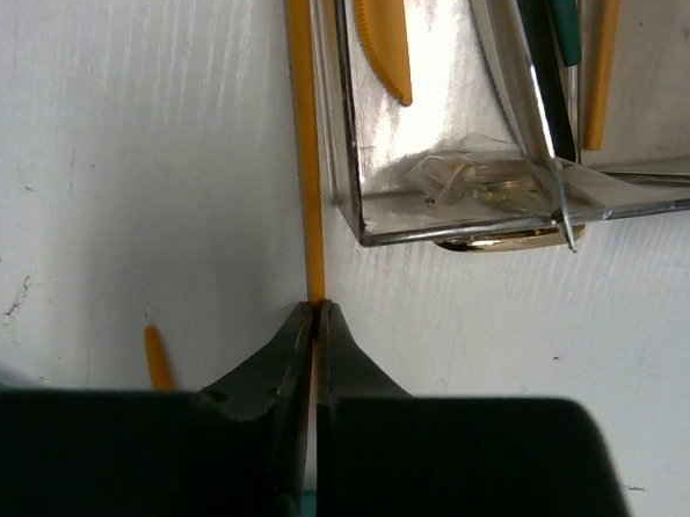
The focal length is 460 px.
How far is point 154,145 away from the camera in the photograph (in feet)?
0.44

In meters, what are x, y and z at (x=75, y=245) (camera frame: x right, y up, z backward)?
(-0.084, 0.004, -0.139)

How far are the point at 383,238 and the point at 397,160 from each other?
0.07 metres

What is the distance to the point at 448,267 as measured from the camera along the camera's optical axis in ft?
0.49

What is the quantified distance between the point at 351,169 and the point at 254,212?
0.06 metres

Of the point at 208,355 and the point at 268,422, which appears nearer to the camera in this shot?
the point at 268,422

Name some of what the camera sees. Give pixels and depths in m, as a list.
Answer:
- slim orange handle (305, 151): 0.138 m

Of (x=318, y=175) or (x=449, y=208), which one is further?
(x=318, y=175)

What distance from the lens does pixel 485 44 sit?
13.5 centimetres

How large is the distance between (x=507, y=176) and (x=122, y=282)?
0.12 metres

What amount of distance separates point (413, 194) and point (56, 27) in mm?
114

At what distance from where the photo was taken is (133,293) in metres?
0.14

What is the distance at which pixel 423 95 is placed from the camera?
13.8cm

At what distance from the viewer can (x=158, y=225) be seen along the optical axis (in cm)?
14.0

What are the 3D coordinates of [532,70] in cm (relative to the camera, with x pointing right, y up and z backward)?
(5.5, 5.5, -13.4)

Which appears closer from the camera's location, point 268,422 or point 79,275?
point 268,422

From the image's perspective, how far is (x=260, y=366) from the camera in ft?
0.29

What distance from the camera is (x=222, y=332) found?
0.15m
